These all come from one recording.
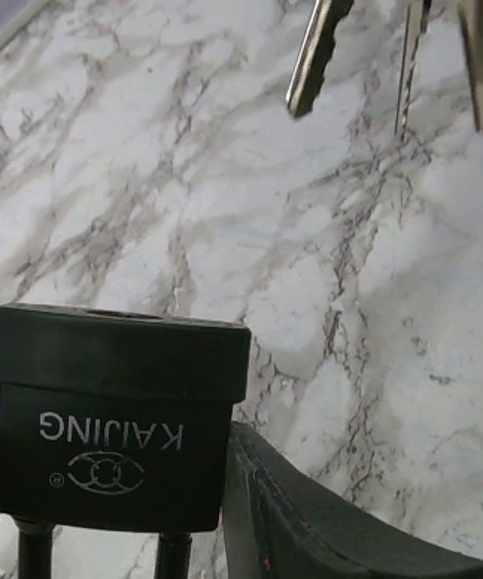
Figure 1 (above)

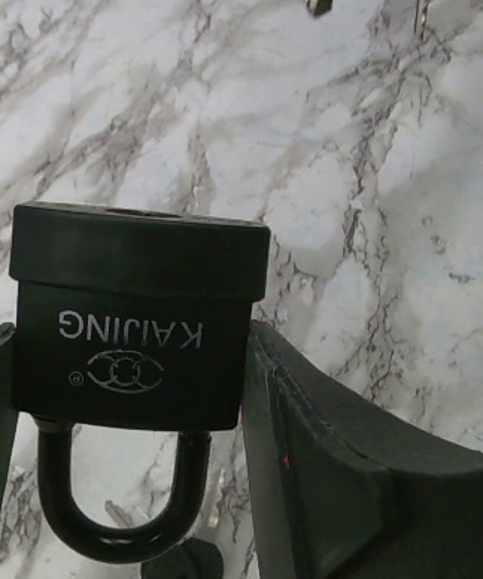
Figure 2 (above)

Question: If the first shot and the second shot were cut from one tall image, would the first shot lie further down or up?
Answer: Up.

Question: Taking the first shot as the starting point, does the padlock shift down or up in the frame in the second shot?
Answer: Up.

